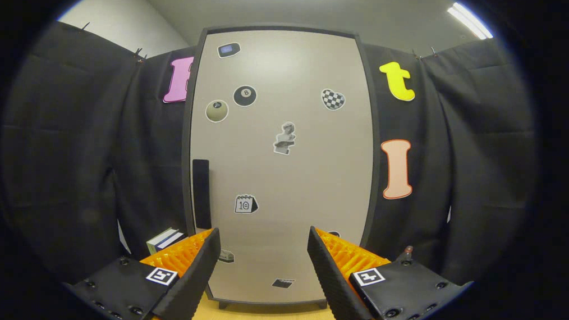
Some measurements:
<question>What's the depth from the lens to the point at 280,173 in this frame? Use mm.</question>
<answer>319 mm</answer>
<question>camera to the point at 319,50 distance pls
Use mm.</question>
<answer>319 mm</answer>
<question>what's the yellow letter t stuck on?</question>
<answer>the black fabric on the right</answer>
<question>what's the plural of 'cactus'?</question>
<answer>cacti or cactuses</answer>
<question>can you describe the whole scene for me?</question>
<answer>a tall pale panel with a dark frame stands in the middle, dotted with small stickers or magnets, and black fabric hangs on both sides with big colourful letter shapes on it. two orange gripper fingers with black-and-white square markers reach in from the bottom.</answer>
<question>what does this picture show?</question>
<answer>a robot gripper's view of a pale, dark-framed panel covered in small stickers or magnets, with black drapes on either side.</answer>
